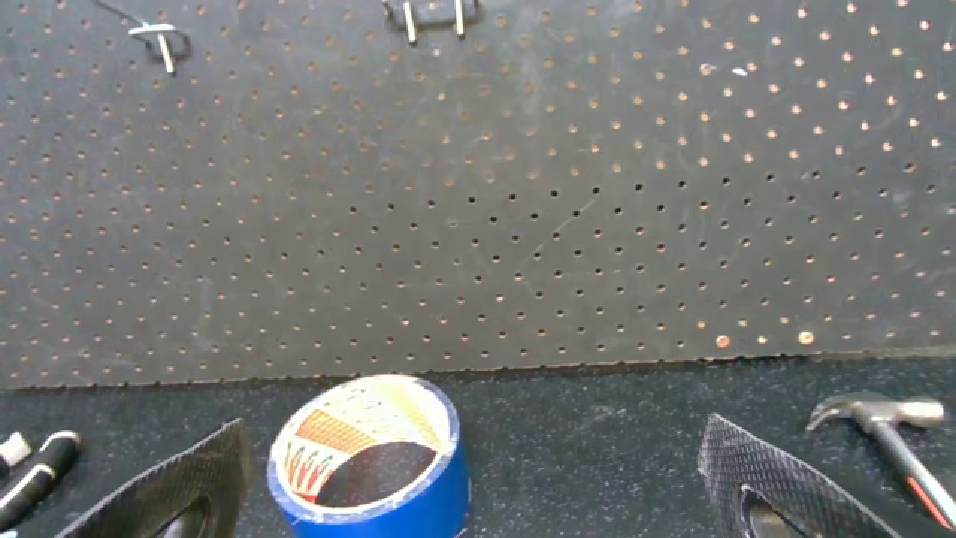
Operator: Passing an item from the spot of the pliers at column 33, row 461 to the spot of the hammer at column 882, row 423, which image direction does it move: left or right?
Robot: right
Operator: Is a leftward sweep from the image centre the one that risks meeting the pliers at column 33, row 461?
Robot: yes
Operator: From the camera's view, to which side is the gripper displaced from the hammer at column 882, row 423, left or right?
Robot: left
